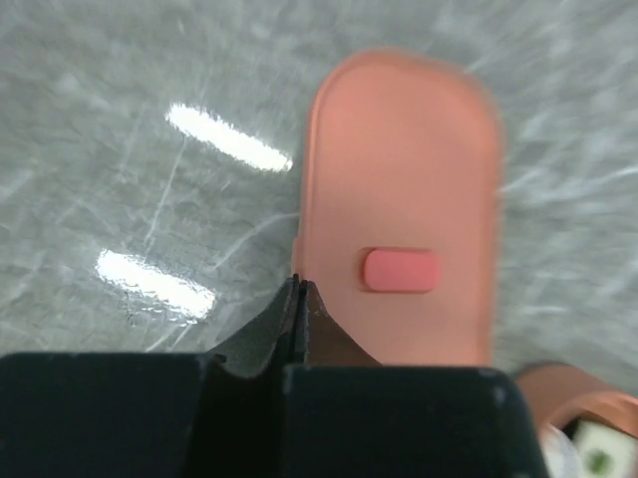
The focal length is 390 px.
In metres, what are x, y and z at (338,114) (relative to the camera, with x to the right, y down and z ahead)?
(0.010, -0.062, 0.190)

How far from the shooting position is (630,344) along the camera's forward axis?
0.769 ft

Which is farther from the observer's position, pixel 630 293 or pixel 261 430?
pixel 630 293

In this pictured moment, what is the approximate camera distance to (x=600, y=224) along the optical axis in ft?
0.727

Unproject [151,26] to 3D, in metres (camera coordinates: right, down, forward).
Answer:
(-0.077, -0.100, 0.179)

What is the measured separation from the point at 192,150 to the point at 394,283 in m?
0.118

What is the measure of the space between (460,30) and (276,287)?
0.162 m

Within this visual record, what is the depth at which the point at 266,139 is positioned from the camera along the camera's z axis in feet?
0.630

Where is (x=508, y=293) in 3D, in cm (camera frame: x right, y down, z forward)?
(10.8, 2.9, 22.0)

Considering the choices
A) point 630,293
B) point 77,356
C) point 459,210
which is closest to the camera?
point 77,356

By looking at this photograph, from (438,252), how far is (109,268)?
6.56 inches

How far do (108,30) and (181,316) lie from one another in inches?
5.48

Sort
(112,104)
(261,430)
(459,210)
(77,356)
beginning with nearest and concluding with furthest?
(77,356) → (261,430) → (112,104) → (459,210)

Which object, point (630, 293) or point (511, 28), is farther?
point (630, 293)

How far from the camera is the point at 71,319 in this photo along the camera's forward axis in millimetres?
191

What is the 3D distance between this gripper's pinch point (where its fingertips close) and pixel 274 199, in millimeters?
63

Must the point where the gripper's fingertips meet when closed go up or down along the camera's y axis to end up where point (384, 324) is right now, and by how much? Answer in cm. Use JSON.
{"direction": "down", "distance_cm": 2.5}

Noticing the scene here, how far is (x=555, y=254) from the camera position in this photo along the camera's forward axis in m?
0.220

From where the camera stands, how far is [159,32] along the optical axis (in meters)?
0.180

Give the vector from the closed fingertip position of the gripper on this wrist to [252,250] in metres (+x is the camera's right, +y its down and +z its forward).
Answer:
(-0.027, -0.013, 0.049)

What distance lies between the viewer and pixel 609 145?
8.50 inches

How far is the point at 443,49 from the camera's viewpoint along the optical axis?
0.647 ft

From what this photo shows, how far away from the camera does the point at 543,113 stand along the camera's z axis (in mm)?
208

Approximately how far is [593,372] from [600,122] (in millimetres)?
147

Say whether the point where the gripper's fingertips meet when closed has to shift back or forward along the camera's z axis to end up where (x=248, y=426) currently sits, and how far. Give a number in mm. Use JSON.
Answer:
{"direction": "back", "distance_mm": 95}

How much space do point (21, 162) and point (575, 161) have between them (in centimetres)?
28.3
